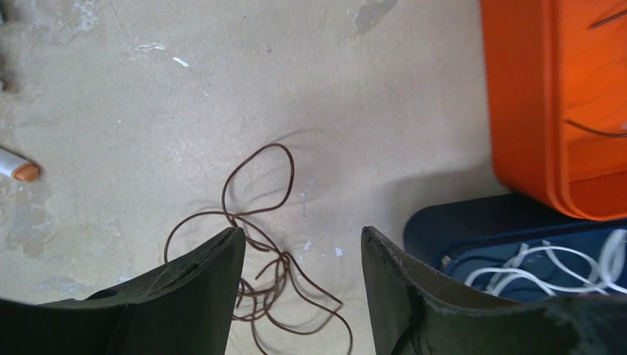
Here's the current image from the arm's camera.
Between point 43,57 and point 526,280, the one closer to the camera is point 43,57.
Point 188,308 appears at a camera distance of 0.082 m.
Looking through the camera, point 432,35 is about 0.188 m away.
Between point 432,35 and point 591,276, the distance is 0.200 m.
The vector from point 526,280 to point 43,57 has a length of 0.345 m.
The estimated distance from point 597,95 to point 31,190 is 0.366 m.
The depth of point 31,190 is 0.207 m.
